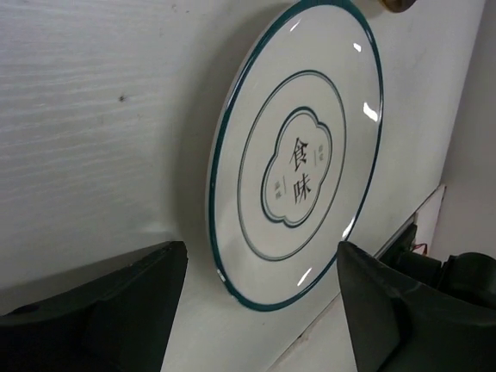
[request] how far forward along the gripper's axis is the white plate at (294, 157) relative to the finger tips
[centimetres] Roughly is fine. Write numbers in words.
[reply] seven centimetres
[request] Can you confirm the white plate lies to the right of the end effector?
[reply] yep
